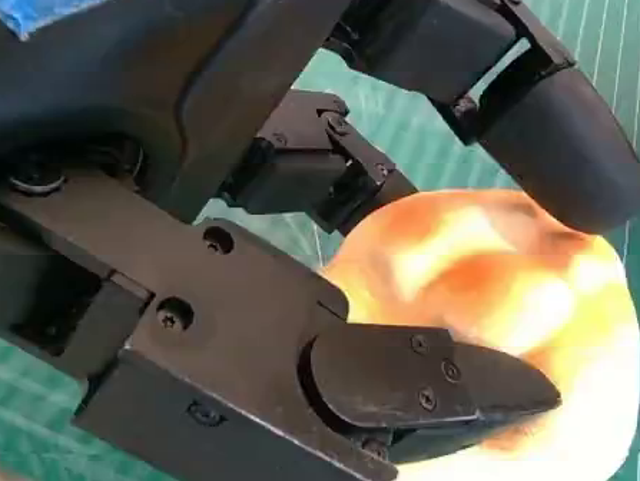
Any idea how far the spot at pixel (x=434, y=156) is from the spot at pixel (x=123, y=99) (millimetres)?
It's about 190 mm.
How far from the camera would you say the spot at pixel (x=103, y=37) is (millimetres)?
That's 56 mm.
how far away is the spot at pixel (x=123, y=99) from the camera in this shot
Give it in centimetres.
6 cm.
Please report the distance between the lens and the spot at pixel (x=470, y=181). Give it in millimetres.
Maybe 231 mm.
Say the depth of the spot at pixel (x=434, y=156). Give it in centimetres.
About 24 cm from the camera.
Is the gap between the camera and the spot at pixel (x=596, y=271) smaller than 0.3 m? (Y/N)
Y.
